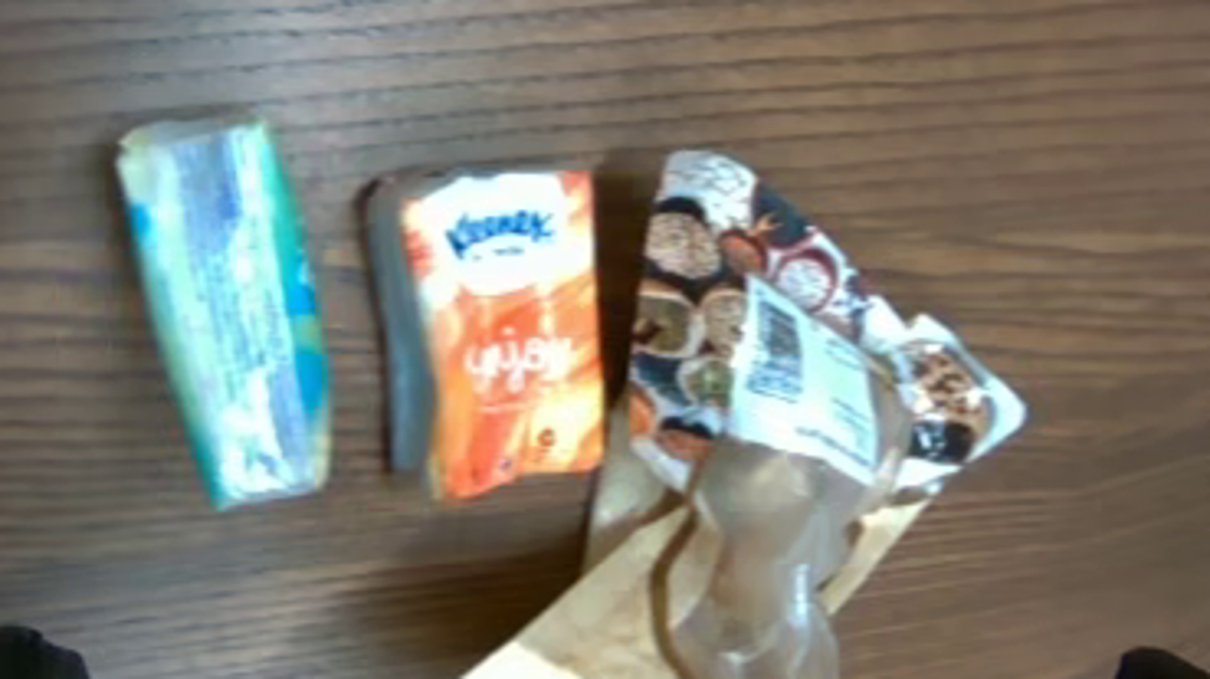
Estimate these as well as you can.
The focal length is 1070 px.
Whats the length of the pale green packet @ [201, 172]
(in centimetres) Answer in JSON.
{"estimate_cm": 7}
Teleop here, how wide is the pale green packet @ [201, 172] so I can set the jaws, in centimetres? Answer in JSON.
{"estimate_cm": 3}
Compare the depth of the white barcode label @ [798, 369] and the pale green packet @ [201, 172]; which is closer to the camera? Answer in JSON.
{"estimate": "pale green packet"}
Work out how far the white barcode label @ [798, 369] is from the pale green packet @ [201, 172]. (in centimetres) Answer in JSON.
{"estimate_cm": 14}
